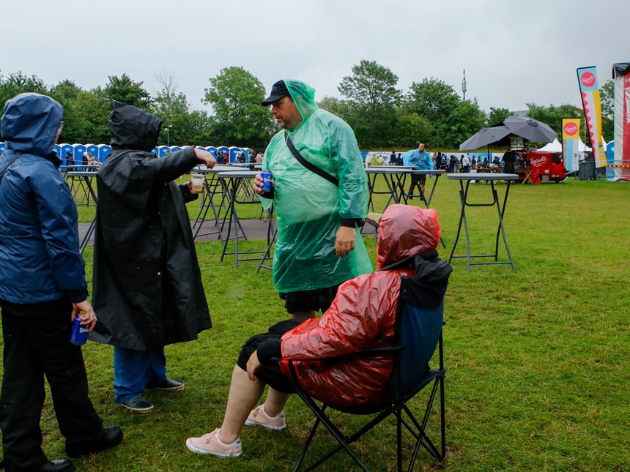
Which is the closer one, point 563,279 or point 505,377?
point 505,377

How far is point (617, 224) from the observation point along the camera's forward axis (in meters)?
10.7

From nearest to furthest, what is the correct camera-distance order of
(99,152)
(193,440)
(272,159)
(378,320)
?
1. (378,320)
2. (193,440)
3. (272,159)
4. (99,152)

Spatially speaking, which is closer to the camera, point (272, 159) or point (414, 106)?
point (272, 159)

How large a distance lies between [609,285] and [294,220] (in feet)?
14.3

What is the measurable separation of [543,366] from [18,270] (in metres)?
3.20

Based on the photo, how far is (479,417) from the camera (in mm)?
3133

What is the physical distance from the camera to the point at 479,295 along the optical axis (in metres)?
5.73

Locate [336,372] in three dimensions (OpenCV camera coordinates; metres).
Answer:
(0.08, 0.53, 2.26)

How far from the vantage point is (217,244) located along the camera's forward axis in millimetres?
8614

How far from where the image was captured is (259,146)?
223 ft

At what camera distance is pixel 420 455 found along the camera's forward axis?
2.74m

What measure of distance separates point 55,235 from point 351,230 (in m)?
1.44

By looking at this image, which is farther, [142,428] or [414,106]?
[414,106]

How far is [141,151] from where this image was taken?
2996mm

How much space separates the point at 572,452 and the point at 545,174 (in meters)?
23.6

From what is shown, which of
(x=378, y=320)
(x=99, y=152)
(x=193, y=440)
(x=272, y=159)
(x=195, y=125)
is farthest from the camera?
(x=195, y=125)

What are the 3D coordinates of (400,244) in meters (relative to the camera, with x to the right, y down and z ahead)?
(0.33, 0.03, 2.24)

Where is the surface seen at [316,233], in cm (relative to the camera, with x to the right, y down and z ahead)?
(1, -2, 318)

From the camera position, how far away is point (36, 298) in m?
2.36

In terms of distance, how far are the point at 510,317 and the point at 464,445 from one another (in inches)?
93.8

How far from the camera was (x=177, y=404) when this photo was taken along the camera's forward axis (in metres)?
3.29

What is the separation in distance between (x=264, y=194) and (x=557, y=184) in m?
22.2
